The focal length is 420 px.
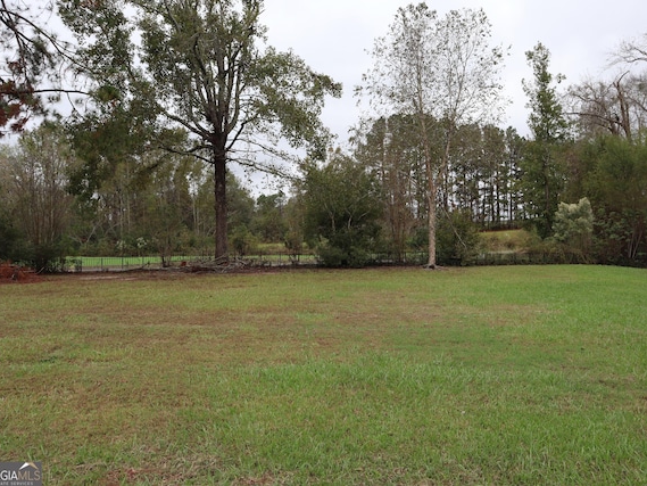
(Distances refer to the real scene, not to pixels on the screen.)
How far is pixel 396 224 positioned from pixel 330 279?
7.99 meters

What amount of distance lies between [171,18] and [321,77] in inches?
236

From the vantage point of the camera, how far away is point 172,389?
12.7 feet

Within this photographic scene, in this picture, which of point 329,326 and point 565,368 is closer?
point 565,368

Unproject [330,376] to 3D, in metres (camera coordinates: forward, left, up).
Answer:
(4.16, -0.07, -1.31)

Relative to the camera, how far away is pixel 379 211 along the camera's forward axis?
792 inches

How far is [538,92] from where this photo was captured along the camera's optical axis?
2715 centimetres

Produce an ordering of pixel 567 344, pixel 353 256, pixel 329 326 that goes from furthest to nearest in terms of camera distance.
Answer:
pixel 353 256
pixel 329 326
pixel 567 344

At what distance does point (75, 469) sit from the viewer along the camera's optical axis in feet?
8.51

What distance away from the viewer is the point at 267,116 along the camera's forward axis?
16461mm

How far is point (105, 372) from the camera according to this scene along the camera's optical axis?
4358mm

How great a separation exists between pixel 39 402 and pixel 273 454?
2258mm

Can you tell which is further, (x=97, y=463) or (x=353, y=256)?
(x=353, y=256)

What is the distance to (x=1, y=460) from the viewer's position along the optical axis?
273 cm

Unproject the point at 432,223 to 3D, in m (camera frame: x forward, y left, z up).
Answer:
(19.09, -4.97, 0.88)

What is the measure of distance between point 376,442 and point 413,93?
1849 cm

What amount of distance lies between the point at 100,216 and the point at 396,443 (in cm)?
3195

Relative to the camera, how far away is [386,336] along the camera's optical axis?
604 centimetres

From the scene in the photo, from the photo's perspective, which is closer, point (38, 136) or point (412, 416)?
point (412, 416)

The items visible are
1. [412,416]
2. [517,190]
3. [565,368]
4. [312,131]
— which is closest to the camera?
[412,416]

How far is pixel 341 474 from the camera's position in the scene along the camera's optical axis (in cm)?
249

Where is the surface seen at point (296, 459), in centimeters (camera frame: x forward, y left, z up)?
(267, 17, -136)

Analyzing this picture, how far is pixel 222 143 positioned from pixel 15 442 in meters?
15.9
